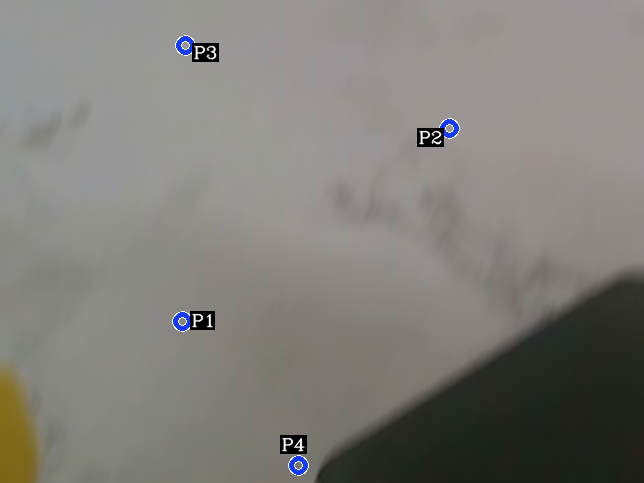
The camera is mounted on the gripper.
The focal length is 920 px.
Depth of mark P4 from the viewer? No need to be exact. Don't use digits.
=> seven inches
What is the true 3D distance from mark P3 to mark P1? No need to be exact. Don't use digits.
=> three inches
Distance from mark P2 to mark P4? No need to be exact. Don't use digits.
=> three inches
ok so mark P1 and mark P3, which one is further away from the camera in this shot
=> mark P3
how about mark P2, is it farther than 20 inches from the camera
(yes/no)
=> no
